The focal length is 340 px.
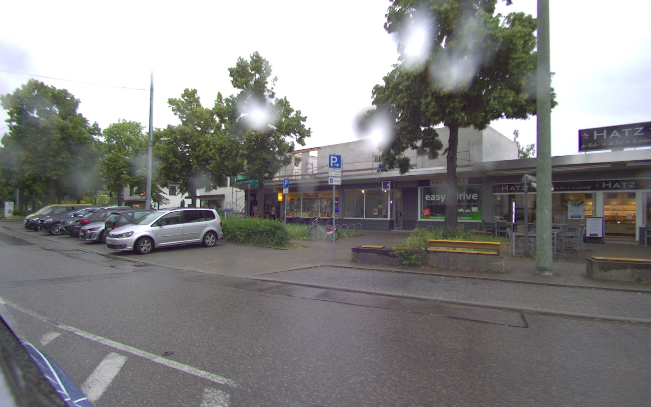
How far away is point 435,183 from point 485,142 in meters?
3.53

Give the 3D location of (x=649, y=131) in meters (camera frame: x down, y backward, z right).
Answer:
(-2.81, -13.88, 13.51)

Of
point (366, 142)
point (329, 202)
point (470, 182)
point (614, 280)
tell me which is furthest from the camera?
point (329, 202)

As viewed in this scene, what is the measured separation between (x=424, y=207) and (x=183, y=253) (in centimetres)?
1528

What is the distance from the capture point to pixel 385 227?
22890 millimetres

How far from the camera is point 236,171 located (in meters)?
23.7

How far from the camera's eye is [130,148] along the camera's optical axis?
39.1 m

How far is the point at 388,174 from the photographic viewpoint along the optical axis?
21.2m

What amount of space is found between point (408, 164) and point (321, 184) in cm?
913

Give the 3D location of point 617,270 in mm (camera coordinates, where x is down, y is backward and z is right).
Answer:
(1432, -7280, 6394)

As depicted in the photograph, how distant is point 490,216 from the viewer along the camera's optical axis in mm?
18574

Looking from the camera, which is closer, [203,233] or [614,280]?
[614,280]

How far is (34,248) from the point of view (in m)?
13.9

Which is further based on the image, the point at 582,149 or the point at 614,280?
the point at 582,149

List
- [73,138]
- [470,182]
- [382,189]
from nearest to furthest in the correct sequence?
[470,182] < [382,189] < [73,138]

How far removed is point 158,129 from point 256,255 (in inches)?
835

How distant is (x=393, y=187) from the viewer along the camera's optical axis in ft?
72.7

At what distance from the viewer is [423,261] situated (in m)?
9.03

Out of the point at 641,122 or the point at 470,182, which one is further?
the point at 470,182

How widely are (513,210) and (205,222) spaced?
54.7 ft

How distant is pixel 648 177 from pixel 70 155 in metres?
41.6

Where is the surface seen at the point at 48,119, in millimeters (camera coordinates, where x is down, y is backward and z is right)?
(-7826, -32813, -26349)

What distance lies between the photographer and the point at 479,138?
61.7 feet
